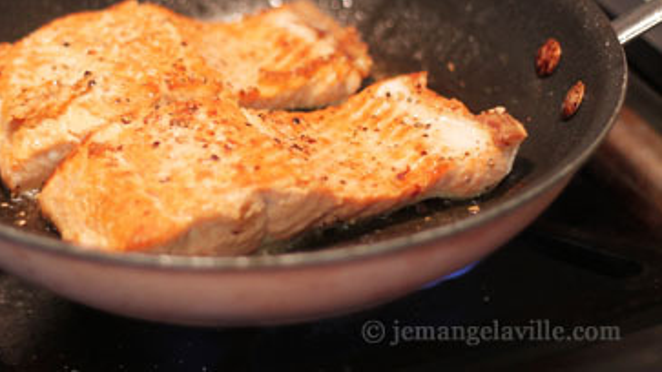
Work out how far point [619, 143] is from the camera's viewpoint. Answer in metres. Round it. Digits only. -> 0.60
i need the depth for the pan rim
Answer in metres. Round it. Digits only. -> 0.46
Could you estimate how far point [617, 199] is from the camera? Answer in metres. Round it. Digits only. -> 0.59
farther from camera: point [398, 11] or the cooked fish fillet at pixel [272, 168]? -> point [398, 11]
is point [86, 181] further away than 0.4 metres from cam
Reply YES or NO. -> YES
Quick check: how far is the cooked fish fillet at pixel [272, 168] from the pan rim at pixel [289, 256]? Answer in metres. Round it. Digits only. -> 0.07
